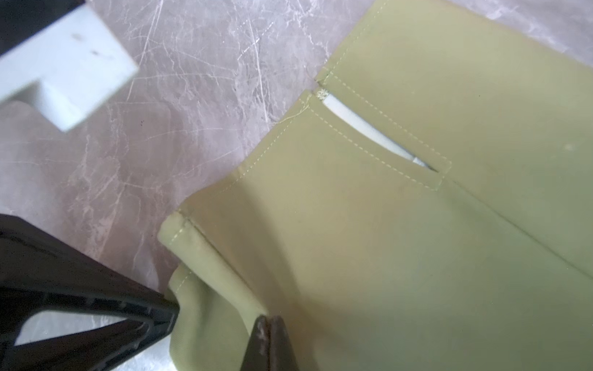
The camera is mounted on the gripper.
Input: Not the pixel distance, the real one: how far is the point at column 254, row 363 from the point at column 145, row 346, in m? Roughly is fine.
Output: 0.07 m
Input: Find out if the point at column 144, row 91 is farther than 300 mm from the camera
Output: No
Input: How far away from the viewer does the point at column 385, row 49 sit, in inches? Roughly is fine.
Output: 6 in
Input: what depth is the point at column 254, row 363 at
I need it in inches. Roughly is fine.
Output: 3 in
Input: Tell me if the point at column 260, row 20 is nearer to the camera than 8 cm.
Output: No
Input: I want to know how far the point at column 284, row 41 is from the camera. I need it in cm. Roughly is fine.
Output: 18 cm
